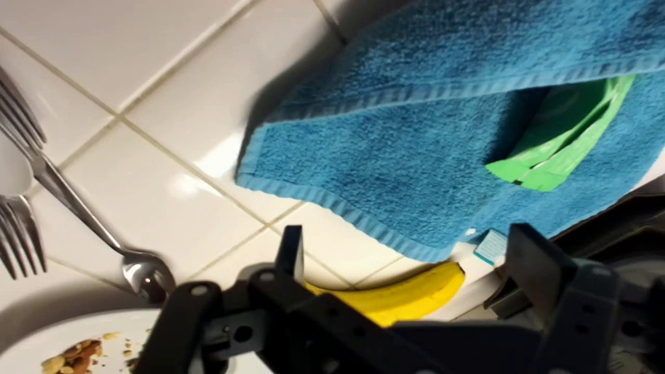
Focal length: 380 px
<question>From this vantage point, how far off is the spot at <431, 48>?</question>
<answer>16.7 centimeters</answer>
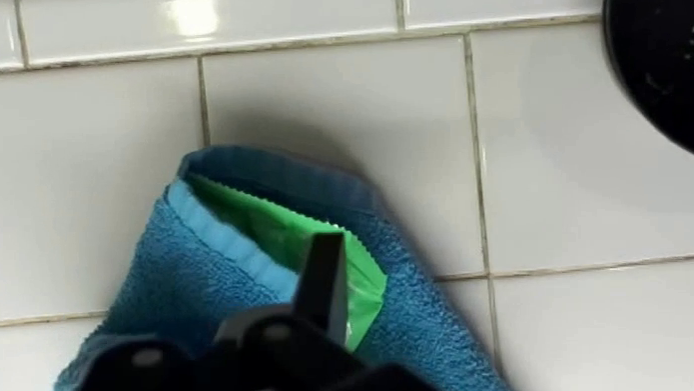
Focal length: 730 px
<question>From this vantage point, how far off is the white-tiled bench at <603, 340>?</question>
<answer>29.9 centimeters</answer>
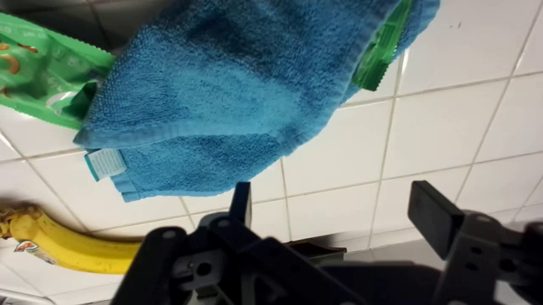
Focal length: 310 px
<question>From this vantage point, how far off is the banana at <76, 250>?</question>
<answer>32.4 centimeters</answer>
